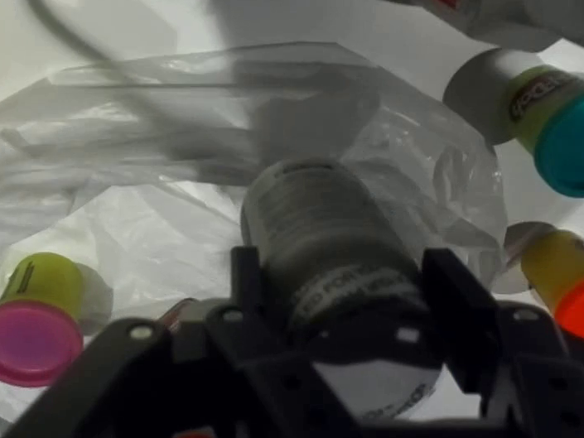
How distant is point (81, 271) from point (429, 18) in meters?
0.218

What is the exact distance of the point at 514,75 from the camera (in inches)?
12.10

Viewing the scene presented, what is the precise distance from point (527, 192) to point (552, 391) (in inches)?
10.55

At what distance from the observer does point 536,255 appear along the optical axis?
1.181 ft

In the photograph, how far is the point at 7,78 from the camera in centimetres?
26.5

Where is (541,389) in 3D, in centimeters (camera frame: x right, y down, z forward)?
(3.8, 2.6, 9.9)

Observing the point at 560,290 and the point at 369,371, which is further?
the point at 560,290

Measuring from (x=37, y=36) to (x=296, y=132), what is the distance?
123 mm

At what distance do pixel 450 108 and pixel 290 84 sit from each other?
87mm

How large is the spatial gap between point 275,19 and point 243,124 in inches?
1.95

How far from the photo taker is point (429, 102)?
291mm

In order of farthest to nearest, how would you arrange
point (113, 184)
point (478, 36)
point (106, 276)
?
1. point (106, 276)
2. point (113, 184)
3. point (478, 36)

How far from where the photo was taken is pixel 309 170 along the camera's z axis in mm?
198

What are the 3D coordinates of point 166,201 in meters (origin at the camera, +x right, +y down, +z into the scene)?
(-0.066, -0.009, 0.311)

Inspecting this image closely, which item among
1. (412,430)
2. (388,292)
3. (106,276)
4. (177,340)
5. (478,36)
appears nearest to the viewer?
(412,430)

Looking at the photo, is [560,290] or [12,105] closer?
[12,105]

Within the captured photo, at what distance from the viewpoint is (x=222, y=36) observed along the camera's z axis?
272mm

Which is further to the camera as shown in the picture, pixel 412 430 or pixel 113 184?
pixel 113 184

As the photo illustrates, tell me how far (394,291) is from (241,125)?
14.2 cm

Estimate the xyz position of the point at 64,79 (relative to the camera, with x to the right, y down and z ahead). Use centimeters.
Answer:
(-10.4, -6.4, 26.7)

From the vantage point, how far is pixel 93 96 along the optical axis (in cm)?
25.9

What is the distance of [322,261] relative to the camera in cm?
15.9

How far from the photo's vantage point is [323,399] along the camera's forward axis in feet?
0.309
